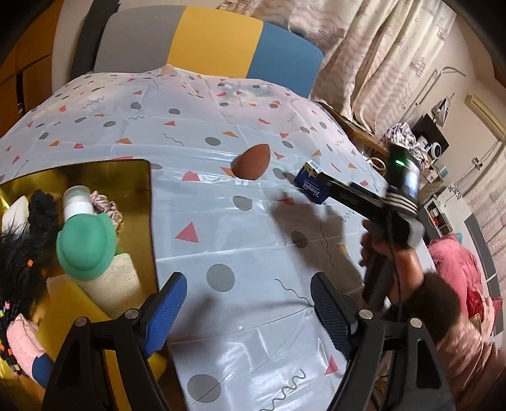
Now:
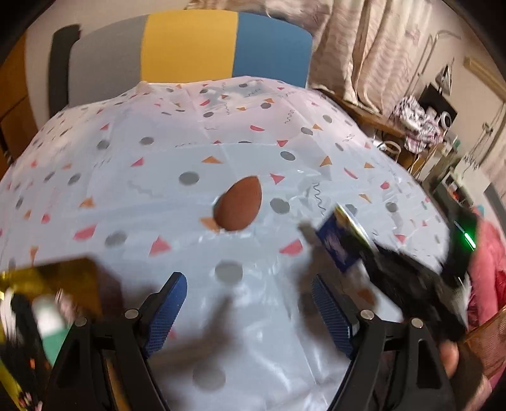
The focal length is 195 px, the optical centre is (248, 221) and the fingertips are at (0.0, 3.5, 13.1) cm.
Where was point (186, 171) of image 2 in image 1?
[209, 136]
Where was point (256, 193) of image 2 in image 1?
[267, 156]
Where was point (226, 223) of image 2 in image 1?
[242, 172]
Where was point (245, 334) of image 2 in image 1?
[251, 245]
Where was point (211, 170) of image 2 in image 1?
[230, 140]
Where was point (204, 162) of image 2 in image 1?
[224, 134]
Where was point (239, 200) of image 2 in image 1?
[255, 158]
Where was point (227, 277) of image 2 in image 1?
[240, 205]
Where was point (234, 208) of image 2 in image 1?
[250, 163]
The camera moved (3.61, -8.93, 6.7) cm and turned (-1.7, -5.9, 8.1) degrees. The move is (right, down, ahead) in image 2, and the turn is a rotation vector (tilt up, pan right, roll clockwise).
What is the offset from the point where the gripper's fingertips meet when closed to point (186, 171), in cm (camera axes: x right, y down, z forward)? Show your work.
In image 1: (209, 136)
Lens distortion: too large to triangulate
Estimated depth ≈ 28.9 cm
Right of the camera ≈ -9.8 cm
Down from the camera ≈ -7.9 cm
Offset = (right, down, depth) - fingertips = (-9.8, -7.9, 28.9) - (0.0, 3.5, 13.1) = (-9.8, -11.4, 15.8) cm
Between the fingers? no
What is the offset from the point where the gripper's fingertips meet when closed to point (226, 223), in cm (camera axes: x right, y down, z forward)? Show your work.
In image 1: (242, 172)
Lens distortion: small
With the camera's turn undone = (242, 172) rotated by (1.7, 5.9, -8.1) degrees = (255, 166)
Parallax in y = 166 - 223 = -57 px
Pixels from centre = 166 - 221 = -55 px
Depth = (focal length · move down - pixels from centre · move ahead) / parallax = (195 · (-8.93) - (-55) · 6.7) / (-57) = (-1741.35 - (-368.5)) / (-57) = -1372.85 / (-57) = 24.1 cm
Right of the camera = (x - centre x) · depth / focal length = (226 - 248) · 24.1 / 195 = -2.7 cm
Down from the camera = (y - centre y) · depth / focal length = (223 - 221) · 24.1 / 195 = 0.2 cm
Offset = (right, down, depth) - fingertips = (-2.7, 0.2, 24.1) - (0.0, 3.5, 13.1) = (-2.7, -3.3, 11.0) cm
Between the fingers? no
